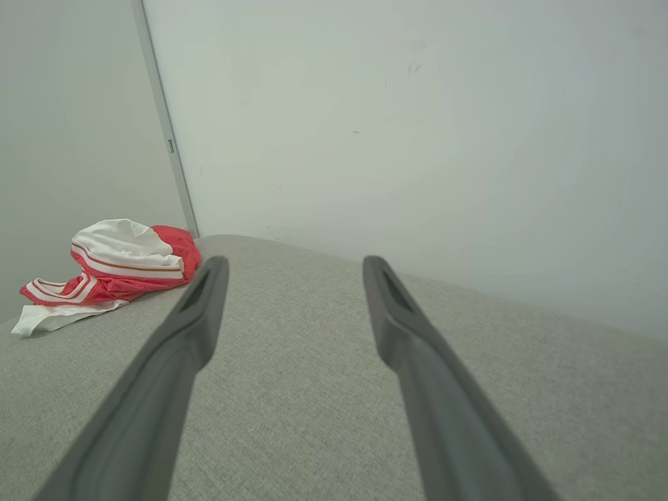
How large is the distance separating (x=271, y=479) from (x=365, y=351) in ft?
0.43

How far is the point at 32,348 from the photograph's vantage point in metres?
0.34

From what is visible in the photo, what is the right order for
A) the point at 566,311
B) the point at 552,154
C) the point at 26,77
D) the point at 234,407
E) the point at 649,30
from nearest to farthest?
the point at 234,407, the point at 649,30, the point at 552,154, the point at 566,311, the point at 26,77

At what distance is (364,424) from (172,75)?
37.58 inches

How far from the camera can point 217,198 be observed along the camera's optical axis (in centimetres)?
93.5

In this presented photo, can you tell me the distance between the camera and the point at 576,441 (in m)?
0.23

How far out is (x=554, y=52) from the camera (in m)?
0.43

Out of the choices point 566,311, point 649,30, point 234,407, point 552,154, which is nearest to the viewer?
point 234,407

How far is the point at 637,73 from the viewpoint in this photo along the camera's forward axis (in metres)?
0.40

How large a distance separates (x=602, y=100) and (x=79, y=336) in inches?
26.48

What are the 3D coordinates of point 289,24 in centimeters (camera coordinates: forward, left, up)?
(61.5, 8.2, 42.1)

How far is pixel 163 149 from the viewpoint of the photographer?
0.92 meters

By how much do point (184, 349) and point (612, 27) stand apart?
54.5cm

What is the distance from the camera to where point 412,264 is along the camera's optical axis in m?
0.65

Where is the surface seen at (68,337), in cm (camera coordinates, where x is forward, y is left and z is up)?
(35.7, 30.8, -10.1)

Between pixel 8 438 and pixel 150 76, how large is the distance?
35.32 inches

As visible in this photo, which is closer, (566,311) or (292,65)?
(566,311)

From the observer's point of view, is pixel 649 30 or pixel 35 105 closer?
pixel 649 30

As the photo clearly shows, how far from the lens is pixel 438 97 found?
0.52 m

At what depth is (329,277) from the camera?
1.494 feet

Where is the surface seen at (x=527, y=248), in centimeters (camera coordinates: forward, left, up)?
(53.1, -28.2, 0.3)

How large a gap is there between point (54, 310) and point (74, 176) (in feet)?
1.69

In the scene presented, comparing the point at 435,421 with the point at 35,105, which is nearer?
the point at 435,421
